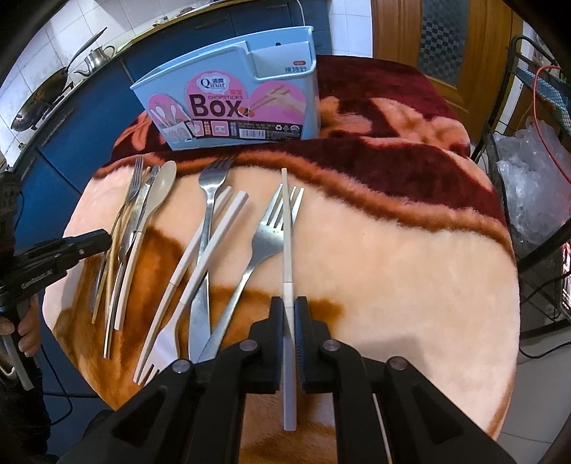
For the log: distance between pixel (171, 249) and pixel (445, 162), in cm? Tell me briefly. Straight line: 25.3 cm.
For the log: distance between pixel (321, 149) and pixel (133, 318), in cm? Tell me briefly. 21.6 cm or so.
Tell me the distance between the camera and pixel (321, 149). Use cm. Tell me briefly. Estimated at 18.0 cm.
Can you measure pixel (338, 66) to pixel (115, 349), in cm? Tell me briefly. About 49.0 cm apart.
